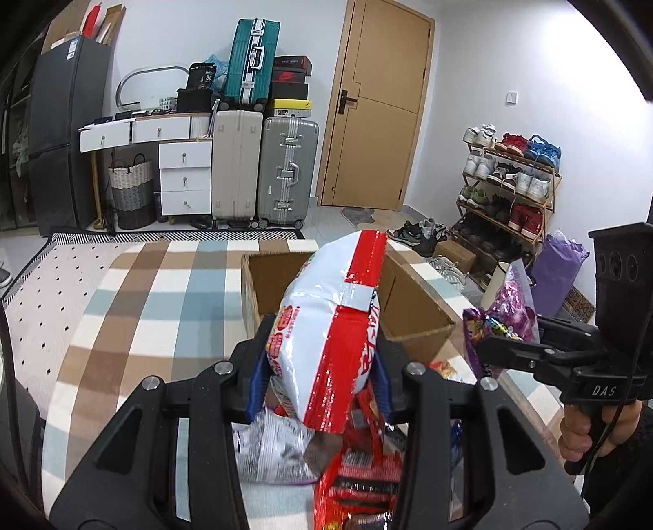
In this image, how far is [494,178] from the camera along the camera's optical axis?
54.84 inches

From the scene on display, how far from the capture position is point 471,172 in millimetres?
1598

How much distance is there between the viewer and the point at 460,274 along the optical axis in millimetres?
1584

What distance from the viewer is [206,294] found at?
1.399 ft

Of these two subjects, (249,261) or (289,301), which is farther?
(249,261)

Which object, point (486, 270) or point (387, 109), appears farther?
point (387, 109)

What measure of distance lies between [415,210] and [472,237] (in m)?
1.14

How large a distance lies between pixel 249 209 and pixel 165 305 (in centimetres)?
160.3

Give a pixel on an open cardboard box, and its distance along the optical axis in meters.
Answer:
(412, 310), 0.316 meters

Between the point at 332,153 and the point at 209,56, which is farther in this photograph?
the point at 332,153

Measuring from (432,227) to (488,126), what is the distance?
1082 mm

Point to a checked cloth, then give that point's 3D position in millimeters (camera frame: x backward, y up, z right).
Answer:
(135, 310), at (-347, -94, -325)

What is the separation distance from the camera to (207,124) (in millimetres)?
1511

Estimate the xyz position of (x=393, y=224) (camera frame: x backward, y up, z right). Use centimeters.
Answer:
(-253.5, 33.7, 76.6)

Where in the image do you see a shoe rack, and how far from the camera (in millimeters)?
[510,184], 1288 millimeters

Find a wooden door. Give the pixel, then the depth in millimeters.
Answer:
(376, 106), 2217 millimeters

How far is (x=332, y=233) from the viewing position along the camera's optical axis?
2.08 metres

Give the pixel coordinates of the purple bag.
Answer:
(510, 310)

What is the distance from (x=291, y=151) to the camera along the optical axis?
1.74 meters

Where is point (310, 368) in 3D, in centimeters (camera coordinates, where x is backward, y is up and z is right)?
(-8.3, -3.9, -0.3)

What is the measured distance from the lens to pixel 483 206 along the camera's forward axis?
5.356 feet

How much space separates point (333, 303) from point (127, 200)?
215.6 centimetres
